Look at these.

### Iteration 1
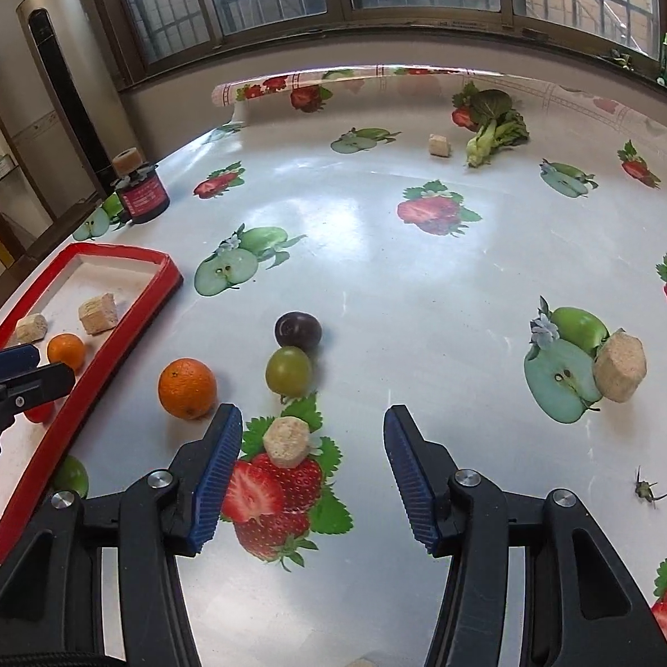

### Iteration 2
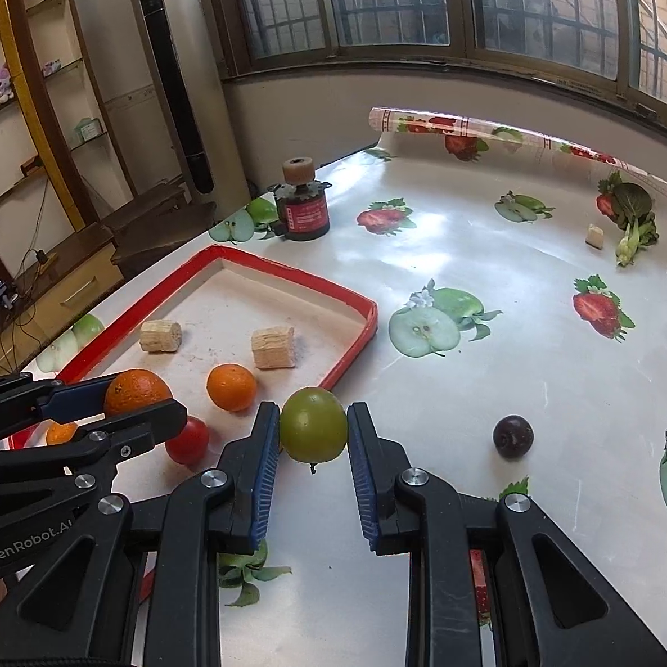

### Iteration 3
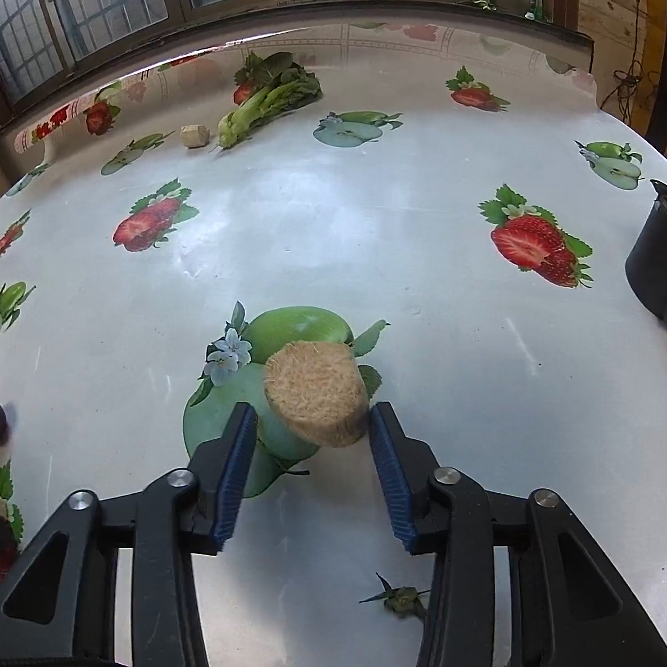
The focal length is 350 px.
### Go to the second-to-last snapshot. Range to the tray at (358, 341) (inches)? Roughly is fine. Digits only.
9

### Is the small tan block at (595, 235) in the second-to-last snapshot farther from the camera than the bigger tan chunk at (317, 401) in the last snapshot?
yes

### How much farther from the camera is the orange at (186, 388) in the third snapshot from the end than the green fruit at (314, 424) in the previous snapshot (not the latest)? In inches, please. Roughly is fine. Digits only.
3

